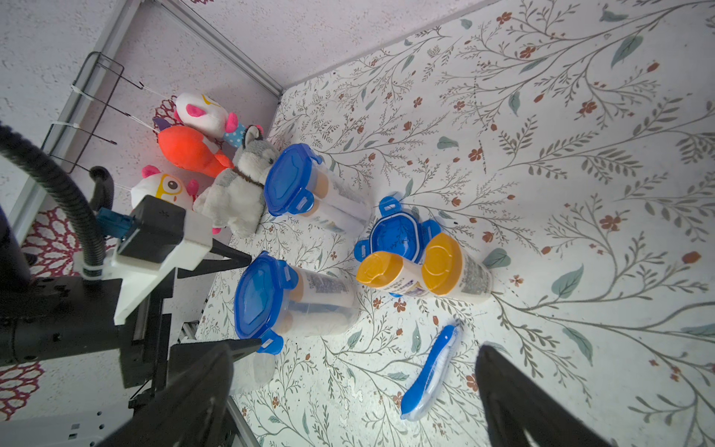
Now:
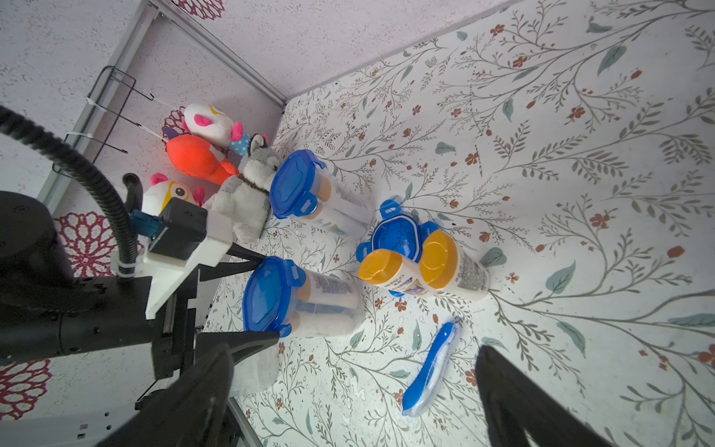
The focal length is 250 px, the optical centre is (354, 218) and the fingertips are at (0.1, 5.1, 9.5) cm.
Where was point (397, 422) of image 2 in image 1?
[396, 426]
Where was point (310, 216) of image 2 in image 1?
[306, 214]
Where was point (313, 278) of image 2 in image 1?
[307, 278]
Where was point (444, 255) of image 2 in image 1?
[448, 260]
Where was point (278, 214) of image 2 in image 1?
[273, 211]
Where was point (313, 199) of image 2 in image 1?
[309, 196]
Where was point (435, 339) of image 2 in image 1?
[435, 341]
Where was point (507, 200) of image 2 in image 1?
[512, 199]
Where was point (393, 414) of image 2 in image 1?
[391, 417]
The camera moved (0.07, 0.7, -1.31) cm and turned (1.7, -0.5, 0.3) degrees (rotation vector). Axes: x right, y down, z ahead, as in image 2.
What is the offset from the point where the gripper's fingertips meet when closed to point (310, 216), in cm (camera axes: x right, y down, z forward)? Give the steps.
In image 1: (306, 214)
Lens distortion: small
With the camera's turn undone = (306, 214) rotated by (-1.7, 0.5, -0.3) degrees = (308, 222)
Disparity in y = 222 - 216 = 6 px, too small to triangulate
Estimated depth ≈ 33.0 cm
Right of the camera = (x - centre x) × depth / focal length = (310 - 354) × 33.0 / 250 = -5.8 cm
Down from the camera = (y - centre y) × depth / focal length = (216 - 218) × 33.0 / 250 = -0.3 cm
Offset = (right, down, depth) - fingertips = (-5.8, -0.3, 33.0) - (0.1, 5.1, 9.5) = (-5.9, -5.4, 23.5) cm
Between the fingers? no
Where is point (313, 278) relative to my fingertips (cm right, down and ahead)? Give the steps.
In image 1: (307, 278)
Lens distortion: small
With the camera's turn undone = (307, 278) rotated by (-1.7, 0.5, -0.3) degrees = (309, 286)
Disparity in y = 286 - 278 = 8 px, too small to triangulate
Estimated depth ≈ 31.2 cm
Right of the camera ≈ -5.1 cm
Down from the camera ≈ 6.9 cm
Offset = (right, down, depth) - fingertips = (-5.1, 6.9, 31.2) - (0.1, 5.1, 9.5) = (-5.2, 1.8, 21.7) cm
Between the fingers? no
